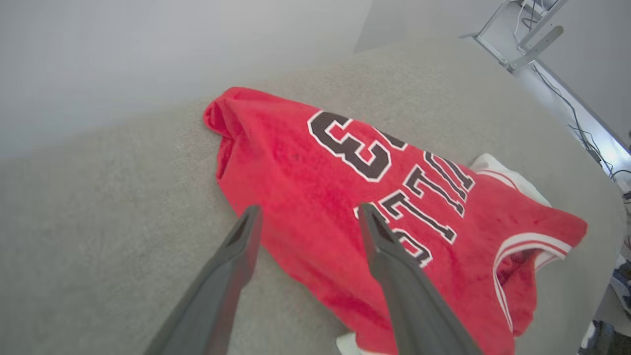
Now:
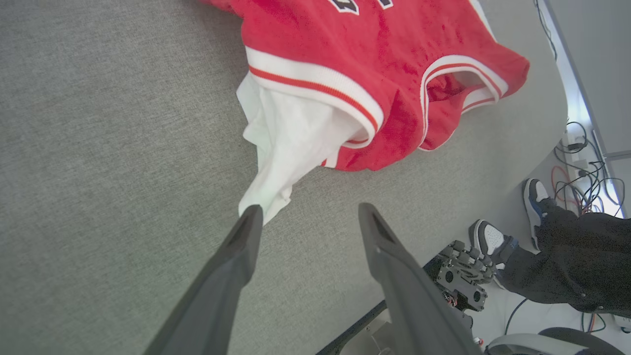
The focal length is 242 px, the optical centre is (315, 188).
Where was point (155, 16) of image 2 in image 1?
[259, 294]
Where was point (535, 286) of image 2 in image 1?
out of view
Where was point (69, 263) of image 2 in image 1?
out of view
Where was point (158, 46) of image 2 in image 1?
[265, 324]
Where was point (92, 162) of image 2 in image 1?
out of view
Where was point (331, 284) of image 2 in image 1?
out of view
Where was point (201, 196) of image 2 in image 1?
out of view
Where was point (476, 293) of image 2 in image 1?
out of view
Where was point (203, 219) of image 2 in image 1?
out of view
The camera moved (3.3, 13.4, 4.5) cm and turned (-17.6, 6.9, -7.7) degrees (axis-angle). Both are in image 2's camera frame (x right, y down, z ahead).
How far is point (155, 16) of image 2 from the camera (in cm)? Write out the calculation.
Same point in image 1: (259, 294)
Lens distortion: too large to triangulate
Depth ~ 15.8 cm
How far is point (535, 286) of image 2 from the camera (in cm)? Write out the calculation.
Same point in image 1: out of view, so can't triangulate
Depth ~ 77.2 cm
